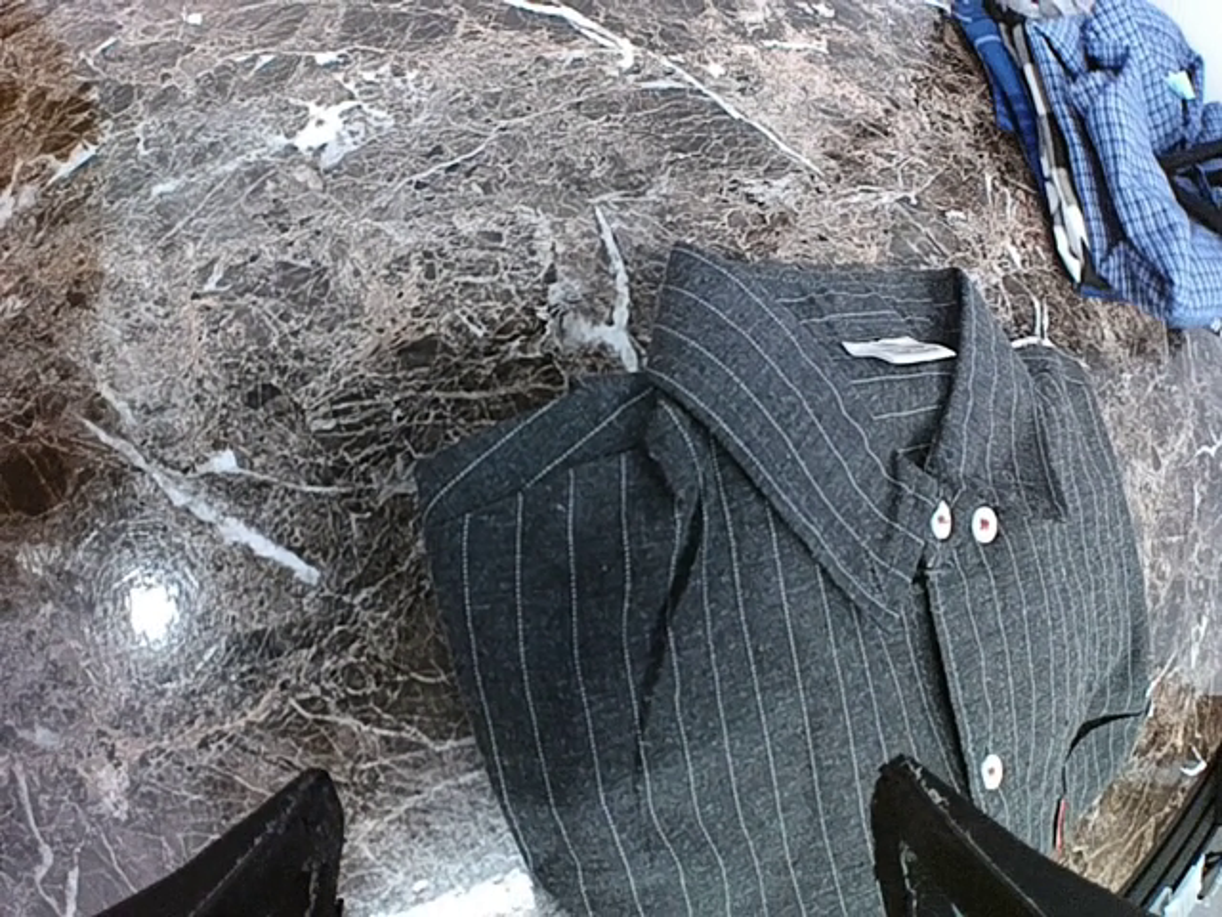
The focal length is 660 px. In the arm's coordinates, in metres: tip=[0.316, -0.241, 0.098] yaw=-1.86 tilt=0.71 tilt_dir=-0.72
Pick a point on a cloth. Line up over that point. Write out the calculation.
Cloth: at (722, 587)
Spot straight below the gripper: (544, 753)
Error right in the picture ≈ 0.043 m
Error up in the picture ≈ 0.036 m
Picture right, in the arm's axes = (cos(yaw), sin(yaw)) = (cos(-1.86), sin(-1.86)) = (-0.285, -0.958)
Picture up, in the arm's axes = (-sin(yaw), cos(yaw)) = (0.958, -0.285)
Move = error right * picture right + error up * picture up = 0.043 * (-0.285, -0.958) + 0.036 * (0.958, -0.285) = (0.022, -0.051) m
Goal = tip + move = (0.316, -0.241) + (0.022, -0.051) = (0.338, -0.292) m
Distance to move = sqrt(0.022^2 + (-0.051)^2) = 0.056 m
Lined up to begin with (within 0.02 m)? 0.056 >= 0.02, so no
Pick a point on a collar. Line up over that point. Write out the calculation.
Collar: at (739, 354)
Spot straight below the gripper: (544, 753)
Error right in the picture ≈ 0.046 m
Error up in the picture ≈ 0.091 m
Picture right, in the arm's axes = (cos(yaw), sin(yaw)) = (cos(-1.86), sin(-1.86)) = (-0.285, -0.958)
Picture up, in the arm's axes = (-sin(yaw), cos(yaw)) = (0.958, -0.285)
Move = error right * picture right + error up * picture up = 0.046 * (-0.285, -0.958) + 0.091 * (0.958, -0.285) = (0.074, -0.070) m
Goal = tip + move = (0.316, -0.241) + (0.074, -0.070) = (0.390, -0.311) m
Distance to move = sqrt(0.074^2 + (-0.070)^2) = 0.102 m
Lined up to begin with (within 0.02 m)? 0.102 >= 0.02, so no
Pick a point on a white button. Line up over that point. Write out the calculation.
White button: at (982, 520)
Spot straight below the gripper: (544, 753)
Error right in the picture ≈ 0.140 m
Error up in the picture ≈ 0.051 m
Picture right, in the arm's axes = (cos(yaw), sin(yaw)) = (cos(-1.86), sin(-1.86)) = (-0.285, -0.958)
Picture up, in the arm's axes = (-sin(yaw), cos(yaw)) = (0.958, -0.285)
Move = error right * picture right + error up * picture up = 0.140 * (-0.285, -0.958) + 0.051 * (0.958, -0.285) = (0.009, -0.149) m
Goal = tip + move = (0.316, -0.241) + (0.009, -0.149) = (0.325, -0.390) m
Distance to move = sqrt(0.009^2 + (-0.149)^2) = 0.149 m
Lined up to begin with (within 0.02 m)? 0.149 >= 0.02, so no
